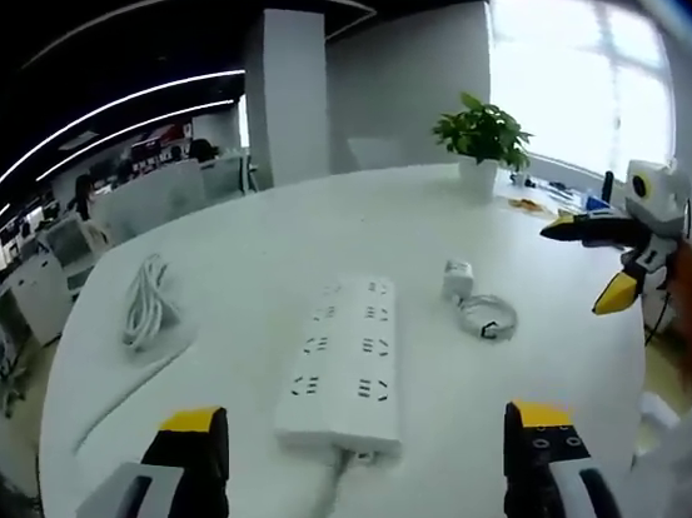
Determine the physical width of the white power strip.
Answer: 8.6 cm
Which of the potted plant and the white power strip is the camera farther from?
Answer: the potted plant
